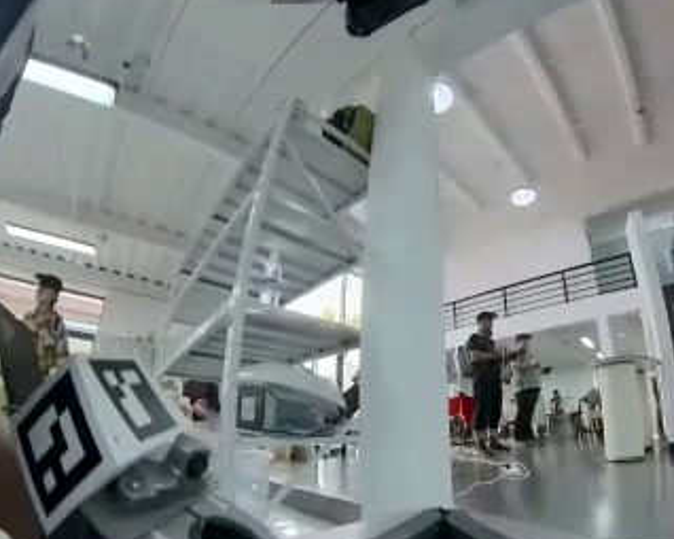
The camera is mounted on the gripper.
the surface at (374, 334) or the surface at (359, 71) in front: the surface at (374, 334)
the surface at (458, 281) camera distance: 7.84 m
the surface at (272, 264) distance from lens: 1.24 m
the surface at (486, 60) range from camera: 4.75 m
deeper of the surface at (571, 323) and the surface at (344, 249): the surface at (571, 323)
